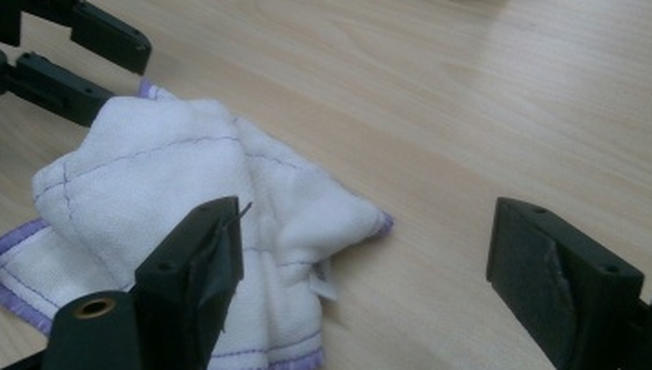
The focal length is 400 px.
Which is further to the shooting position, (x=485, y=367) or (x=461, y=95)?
(x=461, y=95)

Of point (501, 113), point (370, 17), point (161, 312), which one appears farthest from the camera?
point (370, 17)

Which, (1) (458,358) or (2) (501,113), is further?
(2) (501,113)

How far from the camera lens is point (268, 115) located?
22.4 cm

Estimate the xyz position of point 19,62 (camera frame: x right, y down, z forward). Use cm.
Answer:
(-13.3, -5.3, 17.2)

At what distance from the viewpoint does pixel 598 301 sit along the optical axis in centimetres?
6.6

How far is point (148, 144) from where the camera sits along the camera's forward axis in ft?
0.520

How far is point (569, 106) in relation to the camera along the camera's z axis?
8.11 inches

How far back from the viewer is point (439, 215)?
0.175 meters

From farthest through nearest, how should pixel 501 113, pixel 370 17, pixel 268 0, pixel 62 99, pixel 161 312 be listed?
pixel 268 0 > pixel 370 17 > pixel 501 113 > pixel 62 99 > pixel 161 312

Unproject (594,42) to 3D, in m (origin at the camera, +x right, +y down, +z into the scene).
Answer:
(0.158, -0.084, 0.233)

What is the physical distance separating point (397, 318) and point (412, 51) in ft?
0.538

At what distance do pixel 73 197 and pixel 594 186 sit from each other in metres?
0.214

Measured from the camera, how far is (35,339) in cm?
16.0

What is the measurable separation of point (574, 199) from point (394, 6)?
6.92 inches

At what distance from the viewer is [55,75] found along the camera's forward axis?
17.9 centimetres

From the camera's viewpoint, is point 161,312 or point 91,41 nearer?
point 161,312

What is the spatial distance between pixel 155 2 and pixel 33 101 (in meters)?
0.159

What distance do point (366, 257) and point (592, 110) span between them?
14.3 centimetres

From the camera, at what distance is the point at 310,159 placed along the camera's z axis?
202mm

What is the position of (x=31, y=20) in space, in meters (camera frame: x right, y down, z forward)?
(-0.228, -0.127, 0.310)

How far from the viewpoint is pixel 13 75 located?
17.7 cm

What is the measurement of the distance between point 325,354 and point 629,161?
164mm
